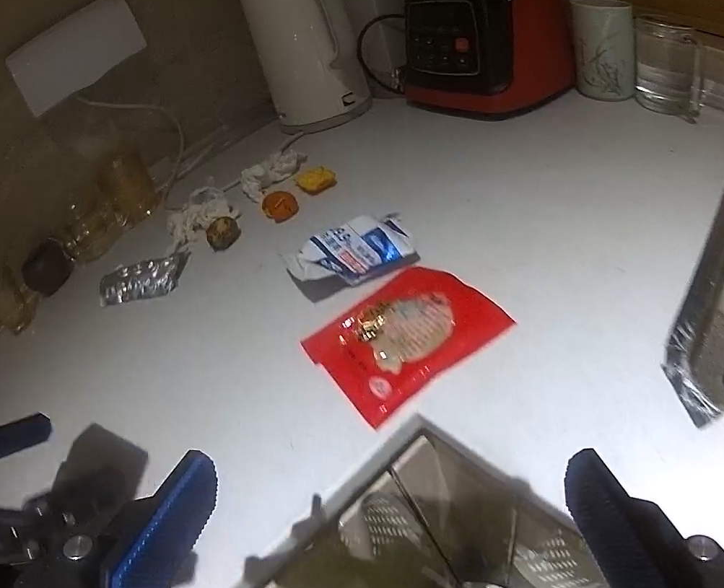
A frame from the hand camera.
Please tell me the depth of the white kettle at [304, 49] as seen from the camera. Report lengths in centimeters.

54

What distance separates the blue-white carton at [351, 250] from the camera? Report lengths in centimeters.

35

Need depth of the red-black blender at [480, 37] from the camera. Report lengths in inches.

18

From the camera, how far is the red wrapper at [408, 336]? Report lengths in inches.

11

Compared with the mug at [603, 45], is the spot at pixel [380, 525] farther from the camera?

No

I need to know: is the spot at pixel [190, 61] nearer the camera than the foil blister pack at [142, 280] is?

No

